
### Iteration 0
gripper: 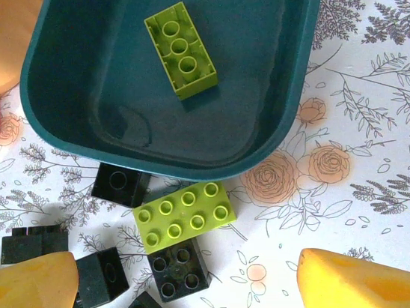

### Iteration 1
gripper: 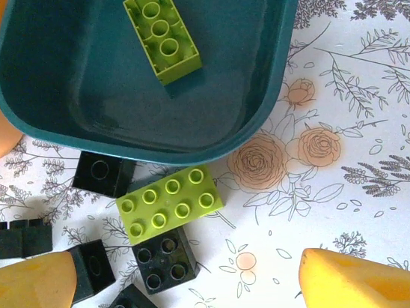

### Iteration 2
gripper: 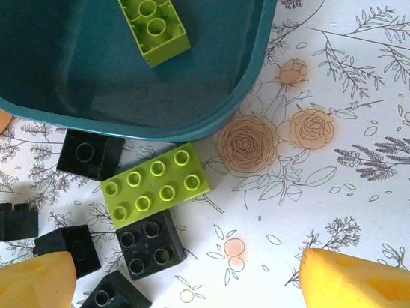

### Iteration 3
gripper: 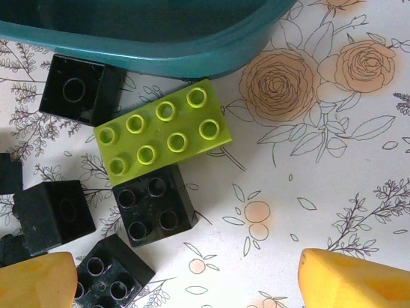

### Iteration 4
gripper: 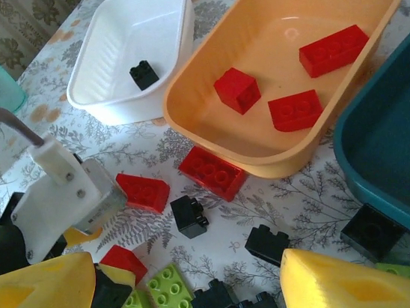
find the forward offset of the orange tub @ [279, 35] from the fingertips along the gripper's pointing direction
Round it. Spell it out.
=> Thirty-three centimetres.
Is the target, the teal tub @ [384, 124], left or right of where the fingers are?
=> Right.
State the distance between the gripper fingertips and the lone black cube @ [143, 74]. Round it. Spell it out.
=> Thirty-six centimetres.
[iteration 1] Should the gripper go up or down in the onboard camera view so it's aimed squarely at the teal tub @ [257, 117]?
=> Up.
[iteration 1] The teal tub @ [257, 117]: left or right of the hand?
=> Right.
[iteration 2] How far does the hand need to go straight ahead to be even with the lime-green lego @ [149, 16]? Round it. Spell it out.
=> Fourteen centimetres.
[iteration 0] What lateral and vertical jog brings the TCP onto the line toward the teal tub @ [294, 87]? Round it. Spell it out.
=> Right by five centimetres and up by four centimetres.
